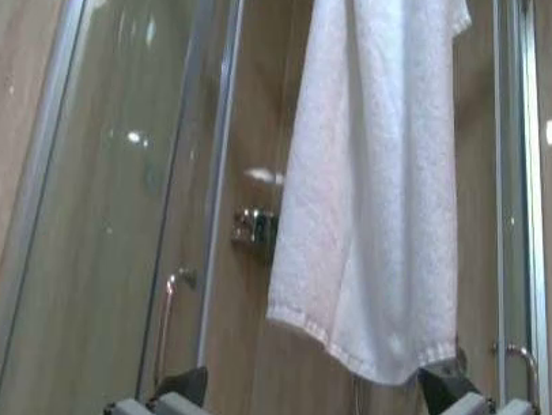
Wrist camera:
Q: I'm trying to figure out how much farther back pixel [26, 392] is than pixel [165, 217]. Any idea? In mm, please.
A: 134
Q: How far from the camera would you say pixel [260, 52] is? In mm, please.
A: 1649
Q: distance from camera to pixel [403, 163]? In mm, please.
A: 560
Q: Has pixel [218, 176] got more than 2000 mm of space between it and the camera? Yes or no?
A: no
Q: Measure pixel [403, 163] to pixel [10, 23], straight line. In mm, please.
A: 803
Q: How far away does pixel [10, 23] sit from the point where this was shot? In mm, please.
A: 901
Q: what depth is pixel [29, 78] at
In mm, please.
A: 928
